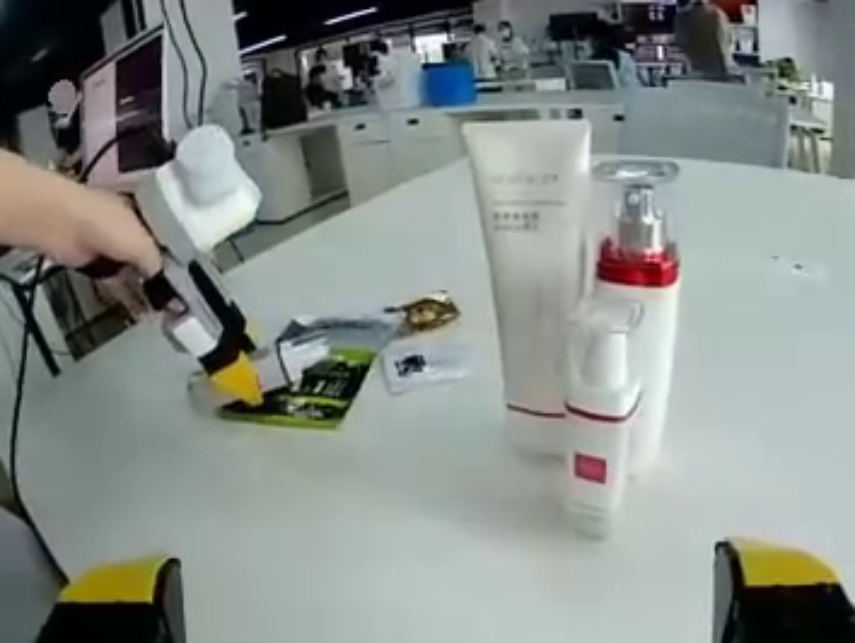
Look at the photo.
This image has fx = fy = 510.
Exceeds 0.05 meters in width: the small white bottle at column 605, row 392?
No.

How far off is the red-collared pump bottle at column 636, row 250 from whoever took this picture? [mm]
Estimated at 210 millimeters.

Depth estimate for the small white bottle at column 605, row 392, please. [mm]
Somewhere near 191 millimeters.

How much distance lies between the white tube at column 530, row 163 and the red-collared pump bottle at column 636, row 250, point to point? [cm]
Roughly 6.2 centimeters.

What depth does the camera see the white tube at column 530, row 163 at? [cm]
About 22.0 centimeters.

